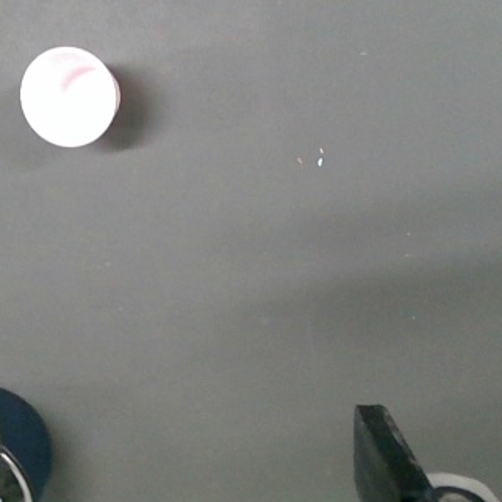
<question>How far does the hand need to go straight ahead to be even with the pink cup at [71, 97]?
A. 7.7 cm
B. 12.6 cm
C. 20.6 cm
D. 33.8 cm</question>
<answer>D.</answer>
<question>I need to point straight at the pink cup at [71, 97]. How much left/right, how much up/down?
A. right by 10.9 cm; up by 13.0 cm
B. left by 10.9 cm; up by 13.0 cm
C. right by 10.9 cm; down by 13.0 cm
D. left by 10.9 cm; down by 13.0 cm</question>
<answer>B.</answer>
